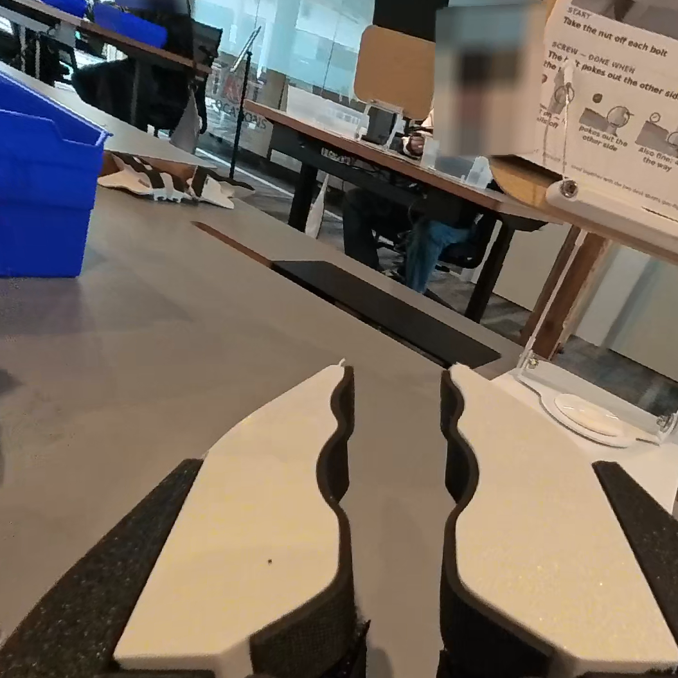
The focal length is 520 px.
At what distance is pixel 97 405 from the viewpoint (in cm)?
27.2

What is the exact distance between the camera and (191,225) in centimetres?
62.6

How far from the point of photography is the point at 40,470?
22.2 cm

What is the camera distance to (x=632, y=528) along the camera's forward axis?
7.1cm

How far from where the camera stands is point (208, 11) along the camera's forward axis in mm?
5506

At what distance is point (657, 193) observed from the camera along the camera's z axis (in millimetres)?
357

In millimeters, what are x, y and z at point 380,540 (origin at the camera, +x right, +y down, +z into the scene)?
(20, 96, 230)

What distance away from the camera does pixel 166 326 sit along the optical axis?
37.5 cm

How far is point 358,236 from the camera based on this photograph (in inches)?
98.36

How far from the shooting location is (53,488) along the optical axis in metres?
0.215

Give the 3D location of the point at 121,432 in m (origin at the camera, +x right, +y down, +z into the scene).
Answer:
(-0.102, 0.048, 0.257)
